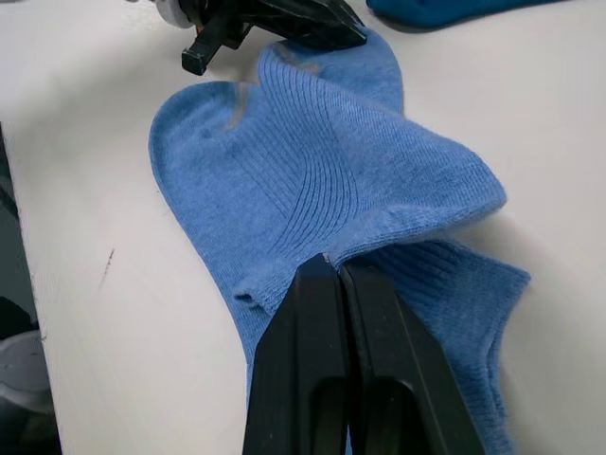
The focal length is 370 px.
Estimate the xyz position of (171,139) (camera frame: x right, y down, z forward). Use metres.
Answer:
(-0.073, -0.050, 0.209)

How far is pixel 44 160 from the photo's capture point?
247 mm

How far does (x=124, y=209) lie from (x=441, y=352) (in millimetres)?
186

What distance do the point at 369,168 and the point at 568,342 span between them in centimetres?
8.6

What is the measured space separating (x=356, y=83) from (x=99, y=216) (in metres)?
0.159

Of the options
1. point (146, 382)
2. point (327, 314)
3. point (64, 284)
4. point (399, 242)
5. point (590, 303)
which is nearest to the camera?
point (327, 314)

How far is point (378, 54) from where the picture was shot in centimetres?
20.6

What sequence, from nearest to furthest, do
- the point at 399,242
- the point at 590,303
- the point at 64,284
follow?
the point at 399,242, the point at 590,303, the point at 64,284

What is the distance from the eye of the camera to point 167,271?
0.172 metres

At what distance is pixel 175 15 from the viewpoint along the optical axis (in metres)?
0.208

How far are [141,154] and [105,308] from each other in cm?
9.4

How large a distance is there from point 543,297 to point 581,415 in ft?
0.116

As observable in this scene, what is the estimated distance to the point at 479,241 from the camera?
0.132 m

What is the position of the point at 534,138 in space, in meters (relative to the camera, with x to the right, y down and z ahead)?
(0.100, -0.038, 0.157)

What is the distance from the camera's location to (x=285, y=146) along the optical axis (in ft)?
0.587

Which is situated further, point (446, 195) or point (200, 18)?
point (200, 18)

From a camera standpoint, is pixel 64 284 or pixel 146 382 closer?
pixel 146 382

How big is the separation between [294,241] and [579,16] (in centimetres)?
18.8

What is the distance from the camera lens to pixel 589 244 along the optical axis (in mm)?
130

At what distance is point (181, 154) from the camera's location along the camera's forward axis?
0.659ft

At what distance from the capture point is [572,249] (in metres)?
0.130

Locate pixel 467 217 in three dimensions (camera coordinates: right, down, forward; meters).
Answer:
(0.044, -0.003, 0.097)

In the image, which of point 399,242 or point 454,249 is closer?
point 399,242
